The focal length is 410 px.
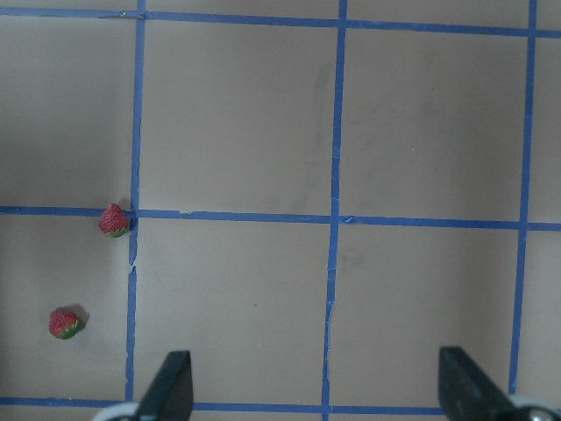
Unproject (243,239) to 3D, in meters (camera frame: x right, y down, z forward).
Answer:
(-0.047, 0.034, 0.499)

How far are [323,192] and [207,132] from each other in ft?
0.524

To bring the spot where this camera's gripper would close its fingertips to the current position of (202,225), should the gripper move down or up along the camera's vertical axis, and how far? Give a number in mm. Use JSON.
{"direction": "up", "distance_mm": 41}

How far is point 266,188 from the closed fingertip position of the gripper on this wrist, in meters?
0.349

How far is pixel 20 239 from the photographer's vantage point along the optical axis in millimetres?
491

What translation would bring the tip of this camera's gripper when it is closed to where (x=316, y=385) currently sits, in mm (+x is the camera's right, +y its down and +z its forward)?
(31, 158, 345)

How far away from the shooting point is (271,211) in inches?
19.62

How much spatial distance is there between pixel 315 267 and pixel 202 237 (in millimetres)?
142

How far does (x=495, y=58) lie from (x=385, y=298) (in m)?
0.326

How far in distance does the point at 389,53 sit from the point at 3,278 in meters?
0.543

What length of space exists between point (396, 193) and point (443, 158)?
0.073 metres

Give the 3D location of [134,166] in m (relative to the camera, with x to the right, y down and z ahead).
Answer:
(-0.178, -0.056, 0.493)

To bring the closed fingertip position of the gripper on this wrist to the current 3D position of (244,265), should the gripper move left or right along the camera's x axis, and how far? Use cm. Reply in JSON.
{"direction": "left", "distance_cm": 5.8}

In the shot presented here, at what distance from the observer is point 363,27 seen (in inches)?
19.48

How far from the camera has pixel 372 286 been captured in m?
0.504

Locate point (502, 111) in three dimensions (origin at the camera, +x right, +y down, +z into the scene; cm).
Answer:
(27.3, -12.4, 50.2)

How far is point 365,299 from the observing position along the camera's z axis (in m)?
0.504

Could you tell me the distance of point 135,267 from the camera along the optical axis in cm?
49.6

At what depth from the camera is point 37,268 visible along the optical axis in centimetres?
49.2

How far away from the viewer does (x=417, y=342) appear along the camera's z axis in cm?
50.7

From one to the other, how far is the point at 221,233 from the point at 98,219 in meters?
0.149

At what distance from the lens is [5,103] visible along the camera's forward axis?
486 millimetres
